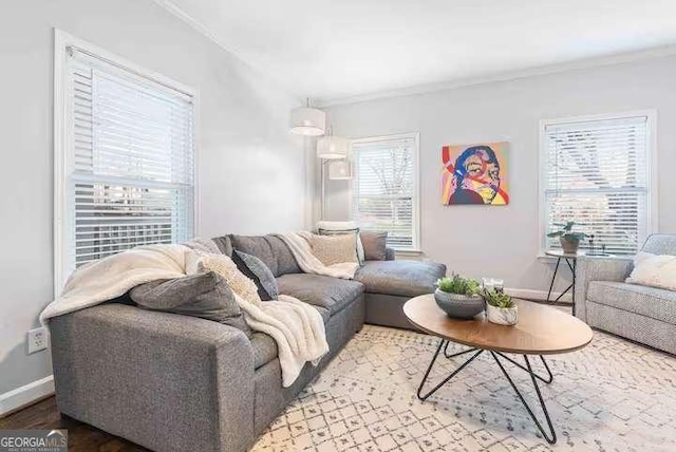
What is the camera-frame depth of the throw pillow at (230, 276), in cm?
177.2
